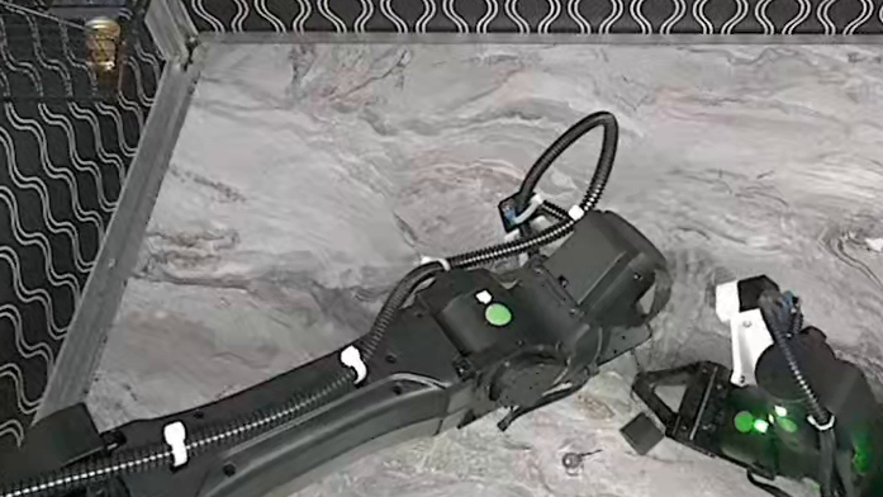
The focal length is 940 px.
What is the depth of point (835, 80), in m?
1.188
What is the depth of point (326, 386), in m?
0.483
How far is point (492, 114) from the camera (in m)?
1.144
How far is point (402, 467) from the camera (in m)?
0.882
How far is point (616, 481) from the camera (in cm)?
87.1
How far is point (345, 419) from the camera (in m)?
0.488
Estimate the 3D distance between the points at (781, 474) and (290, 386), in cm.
37.1
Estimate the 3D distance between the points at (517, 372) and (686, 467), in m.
0.399
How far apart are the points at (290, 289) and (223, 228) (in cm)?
11.5
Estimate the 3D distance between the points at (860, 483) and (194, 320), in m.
0.679
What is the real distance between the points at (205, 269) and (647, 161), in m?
0.503
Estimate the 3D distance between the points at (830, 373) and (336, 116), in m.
0.716
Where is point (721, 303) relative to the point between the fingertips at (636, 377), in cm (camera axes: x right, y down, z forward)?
6.8, -6.9, -3.3
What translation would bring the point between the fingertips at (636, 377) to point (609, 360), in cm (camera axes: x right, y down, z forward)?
-2.6, -3.7, -9.6
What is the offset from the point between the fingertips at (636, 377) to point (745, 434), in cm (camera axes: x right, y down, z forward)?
7.5, 1.6, -10.6
